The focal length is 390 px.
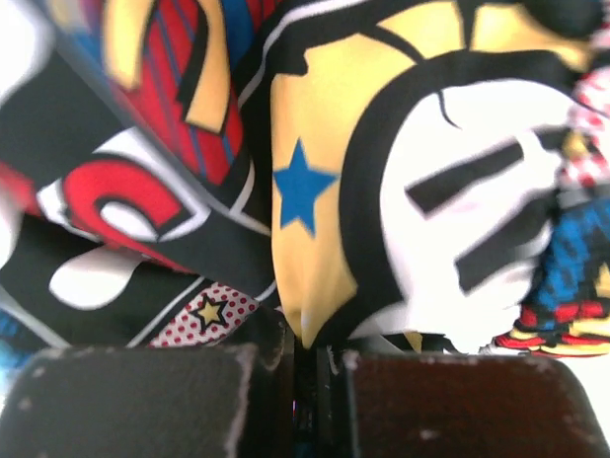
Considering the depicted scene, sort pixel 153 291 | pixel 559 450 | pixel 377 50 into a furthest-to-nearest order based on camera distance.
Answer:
pixel 153 291
pixel 377 50
pixel 559 450

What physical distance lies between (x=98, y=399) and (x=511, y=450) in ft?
0.11

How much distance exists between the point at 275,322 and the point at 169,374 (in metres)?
0.06

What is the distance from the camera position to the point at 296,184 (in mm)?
89

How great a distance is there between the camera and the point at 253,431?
0.130 ft

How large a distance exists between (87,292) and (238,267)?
5.1 centimetres

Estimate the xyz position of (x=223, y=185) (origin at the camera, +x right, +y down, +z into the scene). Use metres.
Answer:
(-0.020, -0.011, 0.096)

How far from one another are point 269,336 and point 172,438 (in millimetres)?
56

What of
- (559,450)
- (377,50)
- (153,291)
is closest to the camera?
(559,450)

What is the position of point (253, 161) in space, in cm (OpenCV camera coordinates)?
(-1.3, -1.7, 9.9)

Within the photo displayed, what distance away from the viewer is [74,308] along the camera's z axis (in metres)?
0.12

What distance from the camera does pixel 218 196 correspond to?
9.7 centimetres

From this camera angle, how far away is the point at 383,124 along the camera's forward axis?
0.08 meters

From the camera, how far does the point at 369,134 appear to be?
0.08 m

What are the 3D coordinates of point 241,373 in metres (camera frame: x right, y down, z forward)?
(-0.006, 0.013, 0.034)

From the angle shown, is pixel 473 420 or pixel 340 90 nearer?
pixel 473 420

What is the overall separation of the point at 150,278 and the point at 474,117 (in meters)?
0.10

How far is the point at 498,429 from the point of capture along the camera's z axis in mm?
30

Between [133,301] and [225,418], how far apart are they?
99mm

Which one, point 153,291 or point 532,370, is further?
point 153,291

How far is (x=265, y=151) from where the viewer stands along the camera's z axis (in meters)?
0.10

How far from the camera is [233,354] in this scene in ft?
0.12

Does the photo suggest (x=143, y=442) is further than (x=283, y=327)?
No
